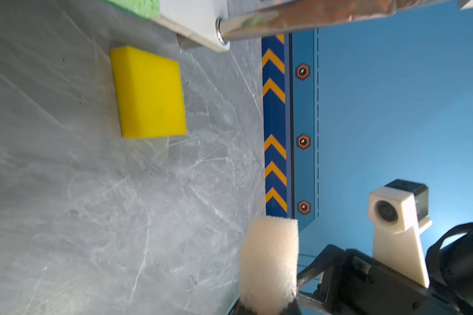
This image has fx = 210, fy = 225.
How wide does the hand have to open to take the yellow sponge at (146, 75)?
~71 millimetres.

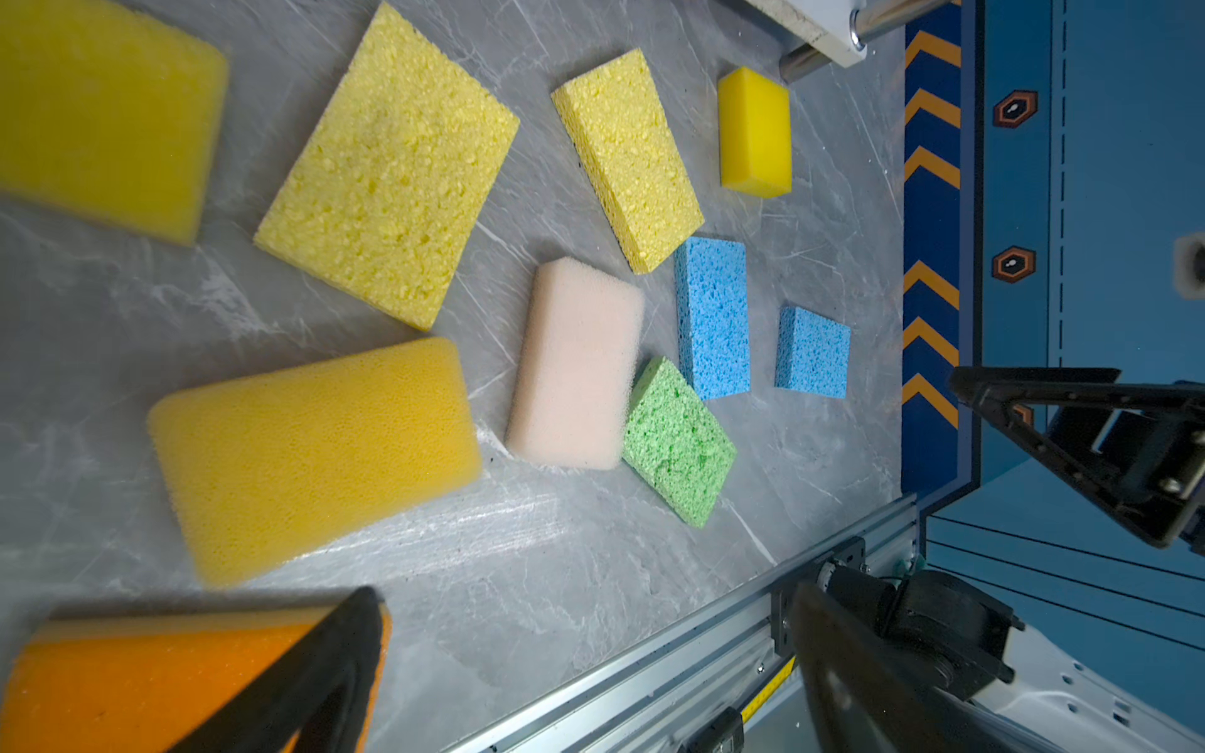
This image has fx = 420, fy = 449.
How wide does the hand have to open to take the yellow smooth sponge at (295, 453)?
~68 millimetres.

